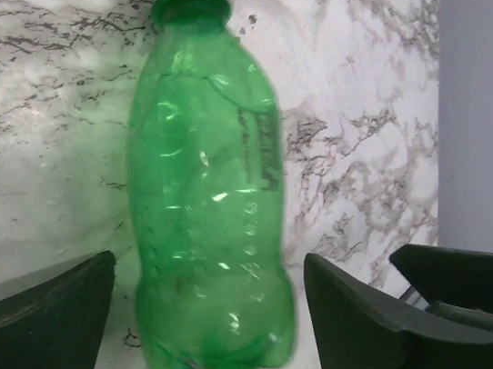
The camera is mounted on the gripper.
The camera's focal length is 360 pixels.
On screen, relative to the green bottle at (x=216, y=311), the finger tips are higher.
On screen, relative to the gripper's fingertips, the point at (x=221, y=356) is lower.
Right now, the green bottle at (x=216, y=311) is 0.032 m from the gripper tips.
